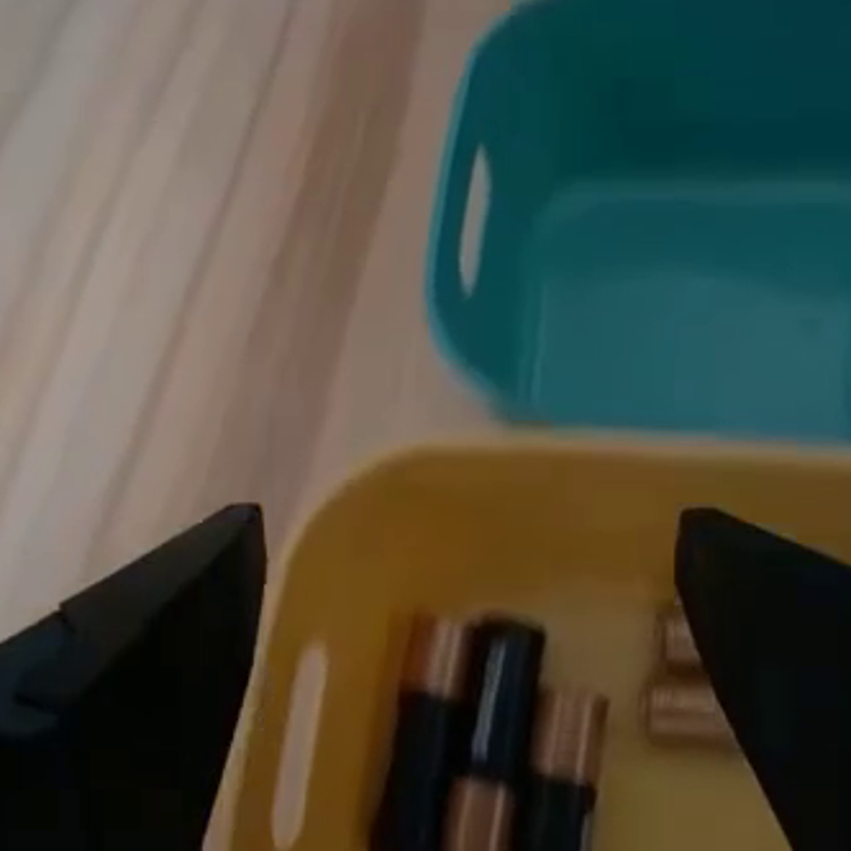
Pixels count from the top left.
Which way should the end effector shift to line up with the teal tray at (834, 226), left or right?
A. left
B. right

B.

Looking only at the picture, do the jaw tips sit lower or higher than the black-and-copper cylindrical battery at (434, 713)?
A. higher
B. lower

A.

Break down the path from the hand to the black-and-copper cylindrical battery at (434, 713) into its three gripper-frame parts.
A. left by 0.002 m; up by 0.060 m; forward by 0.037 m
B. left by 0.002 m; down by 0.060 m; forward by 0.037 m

B.

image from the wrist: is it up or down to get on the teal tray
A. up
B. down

A.

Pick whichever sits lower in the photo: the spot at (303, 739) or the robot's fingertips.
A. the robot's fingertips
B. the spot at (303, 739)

B.

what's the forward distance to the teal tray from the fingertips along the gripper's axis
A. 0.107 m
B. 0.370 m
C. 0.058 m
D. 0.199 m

A.

